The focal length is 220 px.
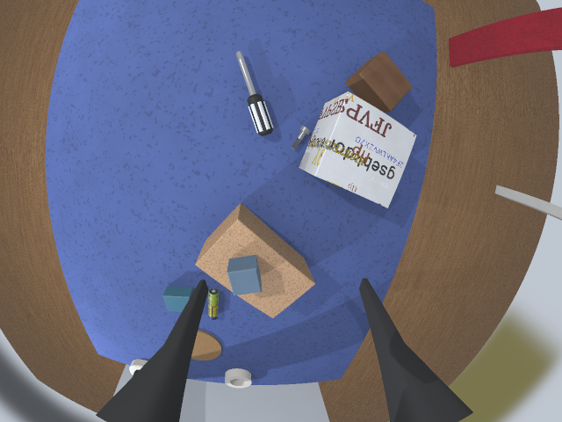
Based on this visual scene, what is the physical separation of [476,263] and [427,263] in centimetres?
80.8

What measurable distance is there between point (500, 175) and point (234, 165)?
223.0 cm

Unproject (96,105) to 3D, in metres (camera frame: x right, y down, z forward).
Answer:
(-0.238, -0.136, 0.191)

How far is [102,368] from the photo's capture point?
1357 millimetres

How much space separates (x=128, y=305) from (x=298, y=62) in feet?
1.40

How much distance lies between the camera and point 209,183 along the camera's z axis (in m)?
0.24

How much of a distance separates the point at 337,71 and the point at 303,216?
18.4 cm

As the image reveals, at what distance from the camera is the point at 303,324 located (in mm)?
326

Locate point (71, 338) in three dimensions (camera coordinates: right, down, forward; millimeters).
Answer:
(-2052, 1243, 1206)

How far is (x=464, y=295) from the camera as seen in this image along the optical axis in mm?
1609

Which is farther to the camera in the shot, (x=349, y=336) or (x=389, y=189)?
(x=349, y=336)

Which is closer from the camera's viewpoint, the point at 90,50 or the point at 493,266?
the point at 90,50

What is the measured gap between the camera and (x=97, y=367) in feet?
4.42

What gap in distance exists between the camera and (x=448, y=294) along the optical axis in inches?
60.28

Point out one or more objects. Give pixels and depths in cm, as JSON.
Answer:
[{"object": "box", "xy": [270, 257], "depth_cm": 21.3}, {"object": "screwdriver", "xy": [255, 102], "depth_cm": 20.8}, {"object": "battery", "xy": [212, 303], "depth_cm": 27.6}, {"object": "block", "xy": [244, 275], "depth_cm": 18.6}, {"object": "bolt", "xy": [300, 136], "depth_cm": 23.3}]

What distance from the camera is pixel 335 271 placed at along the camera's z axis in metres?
0.30

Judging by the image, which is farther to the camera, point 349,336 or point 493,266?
point 493,266

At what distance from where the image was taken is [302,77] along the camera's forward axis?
22.1cm
